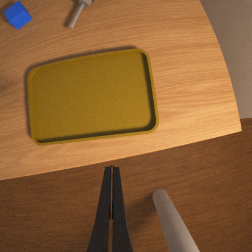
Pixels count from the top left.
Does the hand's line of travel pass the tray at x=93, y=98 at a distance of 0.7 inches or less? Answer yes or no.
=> No.
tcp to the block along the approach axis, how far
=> 8.3 inches.
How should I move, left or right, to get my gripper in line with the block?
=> Left.
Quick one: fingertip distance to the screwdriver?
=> 10.2 inches.
